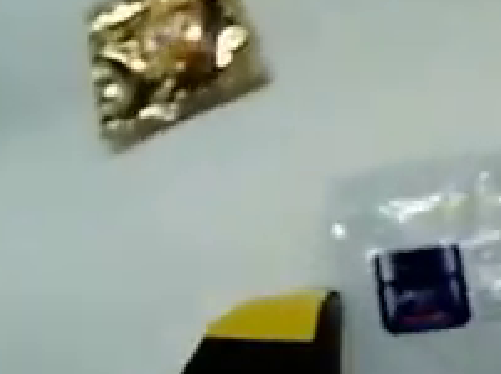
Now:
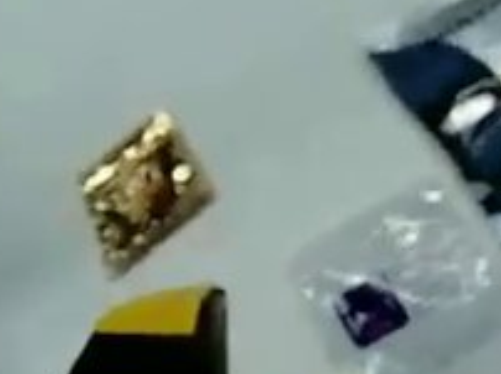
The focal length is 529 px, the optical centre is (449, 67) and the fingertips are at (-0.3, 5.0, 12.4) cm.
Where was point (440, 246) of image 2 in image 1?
out of view
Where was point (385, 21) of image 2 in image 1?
out of view
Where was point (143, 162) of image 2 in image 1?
[179, 10]
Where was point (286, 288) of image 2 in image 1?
[322, 219]
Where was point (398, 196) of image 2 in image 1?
out of view
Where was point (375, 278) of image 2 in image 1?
[443, 246]
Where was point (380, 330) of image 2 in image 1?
[425, 322]
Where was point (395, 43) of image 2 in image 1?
out of view
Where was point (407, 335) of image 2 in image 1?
[462, 333]
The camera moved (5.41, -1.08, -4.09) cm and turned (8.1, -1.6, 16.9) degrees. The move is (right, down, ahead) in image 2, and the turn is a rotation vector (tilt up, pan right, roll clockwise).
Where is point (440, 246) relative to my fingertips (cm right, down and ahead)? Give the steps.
Match in image 1: out of view, so can't triangulate
Estimated depth ≈ 18.2 cm
Right of the camera ≈ -0.3 cm
Down from the camera ≈ 6.4 cm
From the fingertips = (right, down, depth) − fingertips = (-0.3, 6.4, 18.2) − (-0.3, 5.0, 12.4) = (0.0, 1.4, 5.8) cm
Between the fingers? no
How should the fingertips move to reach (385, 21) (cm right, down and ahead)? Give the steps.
Match in image 1: out of view, so can't triangulate
Estimated depth ≈ 25.4 cm
Right of the camera = (x − centre x) × depth ÷ focal length = (385 − 449) × 25.4 ÷ 529 = -3.1 cm
Down from the camera = (y − centre y) × depth ÷ focal length = (21 − 67) × 25.4 ÷ 529 = -2.2 cm
From the fingertips = (right, down, depth) − fingertips = (-3.1, -2.2, 25.4) − (-0.3, 5.0, 12.4) = (-2.8, -7.2, 13.0) cm
Between the fingers? no
